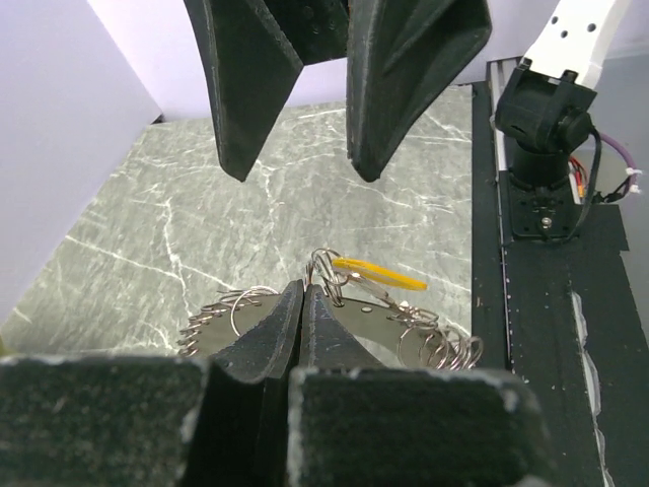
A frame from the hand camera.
Which is closer to where the photo was taken from, the spot at pixel [148, 194] or the spot at pixel [168, 242]?
Answer:
The spot at pixel [168, 242] is the nearer one.
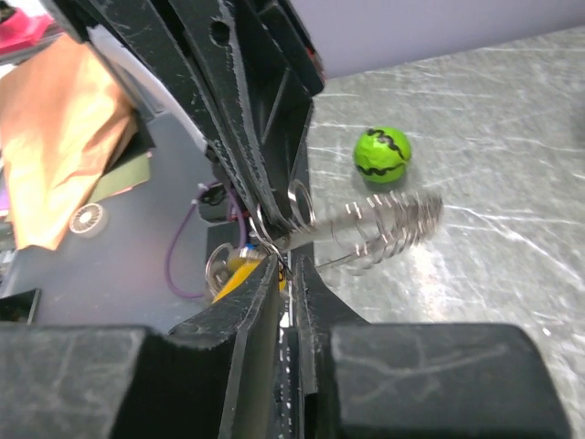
Which is closer to where the photo was taken from, the spot at pixel [241, 228] or the spot at pixel [131, 127]?
Answer:
The spot at pixel [241, 228] is the nearer one.
